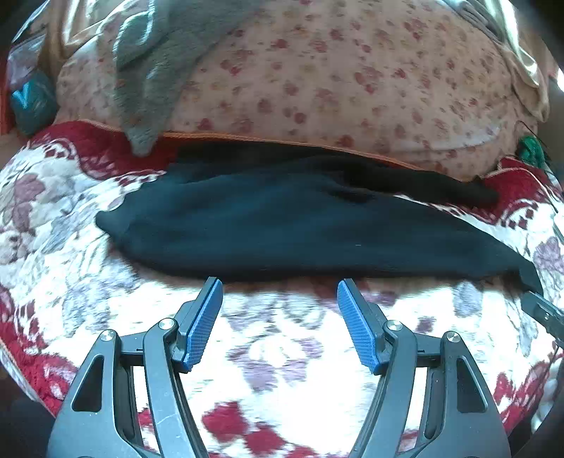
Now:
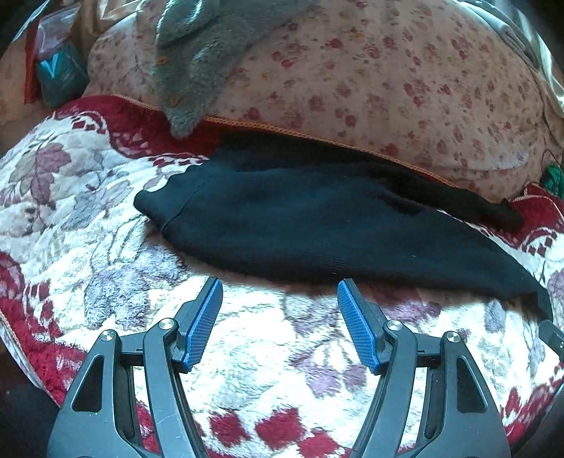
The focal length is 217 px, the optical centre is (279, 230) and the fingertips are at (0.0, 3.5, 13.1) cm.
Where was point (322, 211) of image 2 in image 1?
[267, 211]
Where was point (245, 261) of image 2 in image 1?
[191, 266]
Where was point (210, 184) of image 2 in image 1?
[158, 198]
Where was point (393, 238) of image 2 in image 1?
[348, 230]
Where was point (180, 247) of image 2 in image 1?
[135, 259]
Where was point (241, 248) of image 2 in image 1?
[188, 254]
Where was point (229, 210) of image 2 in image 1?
[175, 221]
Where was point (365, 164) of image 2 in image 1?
[316, 159]
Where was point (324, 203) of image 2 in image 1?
[269, 203]
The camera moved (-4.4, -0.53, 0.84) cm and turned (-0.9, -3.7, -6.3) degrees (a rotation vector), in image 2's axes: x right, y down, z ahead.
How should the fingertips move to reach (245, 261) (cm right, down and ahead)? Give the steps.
In image 1: (191, 266)
Lens distortion: too large to triangulate
Estimated depth ≈ 15.9 cm
Right of the camera = (x - centre x) × depth / focal length = (245 - 279) × 15.9 / 217 = -2.5 cm
Down from the camera = (y - centre y) × depth / focal length = (261 - 230) × 15.9 / 217 = 2.3 cm
Offset = (right, down, depth) - fingertips = (-2.5, 2.3, 15.9) - (0.0, 3.5, 13.1) = (-2.5, -1.2, 2.8) cm
Between the fingers? no
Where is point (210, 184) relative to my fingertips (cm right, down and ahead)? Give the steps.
In image 1: (158, 198)
Lens distortion: too large to triangulate
Estimated depth ≈ 19.4 cm
Right of the camera ≈ -6.4 cm
Down from the camera ≈ -4.3 cm
Offset = (right, down, depth) - fingertips = (-6.4, -4.3, 19.4) - (0.0, 3.5, 13.1) = (-6.4, -7.8, 6.3) cm
Between the fingers? no
